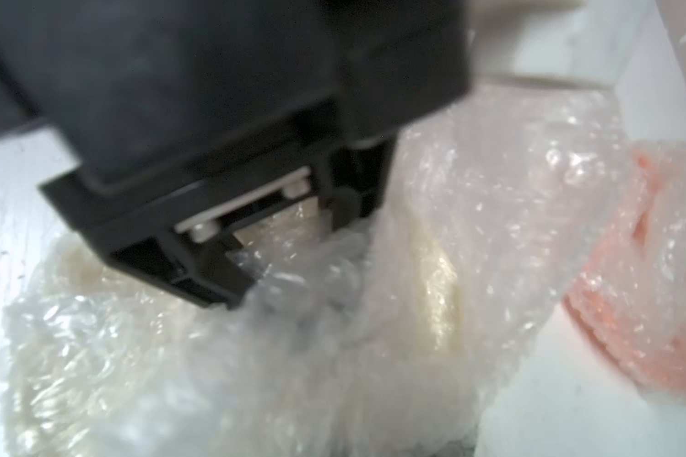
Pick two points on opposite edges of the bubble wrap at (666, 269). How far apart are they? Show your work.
Real size ≈ 13.6 cm
Edges: (666, 145), (666, 395)
Size in pixels = 395 − 145 = 250 px
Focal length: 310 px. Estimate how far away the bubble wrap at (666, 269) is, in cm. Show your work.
Depth = focal length × real size ÷ size in pixels = 310 × 13.6 ÷ 250 = 16.9 cm
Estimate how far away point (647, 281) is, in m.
0.161
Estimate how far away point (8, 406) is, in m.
0.092
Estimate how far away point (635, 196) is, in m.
0.174
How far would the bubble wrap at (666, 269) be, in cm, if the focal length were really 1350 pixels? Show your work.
Depth = focal length × real size ÷ size in pixels = 1350 × 13.6 ÷ 250 = 73.4 cm
